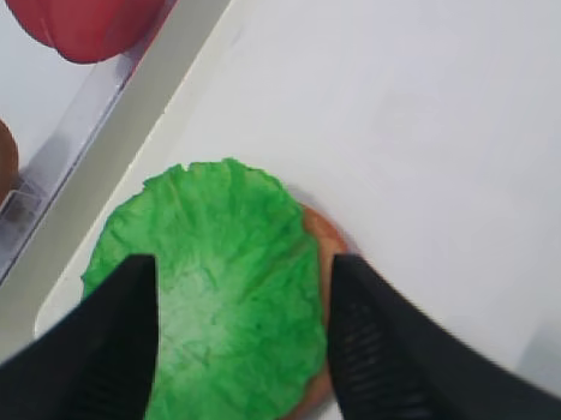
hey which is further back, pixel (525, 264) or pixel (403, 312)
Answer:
pixel (525, 264)
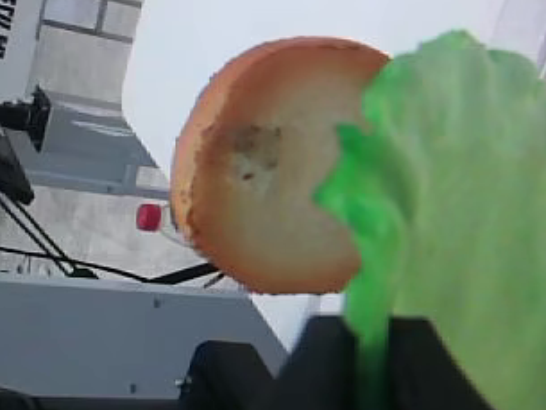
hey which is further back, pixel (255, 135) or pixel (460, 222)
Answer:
pixel (255, 135)
